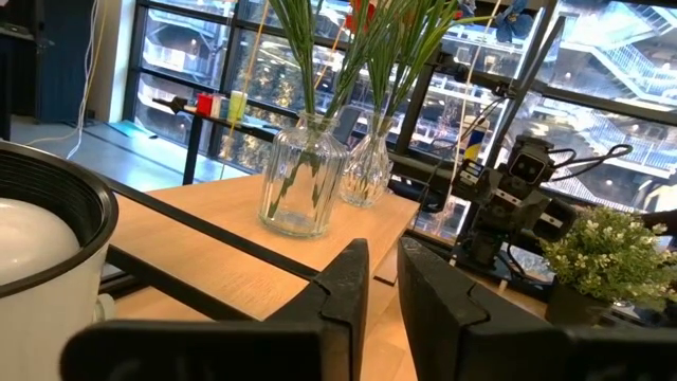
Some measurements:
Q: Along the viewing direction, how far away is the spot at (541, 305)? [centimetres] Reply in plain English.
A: In camera coordinates, the spot at (541, 305) has a depth of 66.1 centimetres.
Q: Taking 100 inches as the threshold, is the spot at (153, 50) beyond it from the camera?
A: Yes
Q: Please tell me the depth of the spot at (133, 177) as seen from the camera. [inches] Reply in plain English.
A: The spot at (133, 177) has a depth from the camera of 115.1 inches.
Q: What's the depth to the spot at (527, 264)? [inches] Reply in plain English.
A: The camera is separated from the spot at (527, 264) by 29.0 inches.
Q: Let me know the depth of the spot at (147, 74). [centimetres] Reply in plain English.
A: The spot at (147, 74) appears at a camera distance of 415.5 centimetres.
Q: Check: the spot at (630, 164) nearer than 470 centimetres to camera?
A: Yes
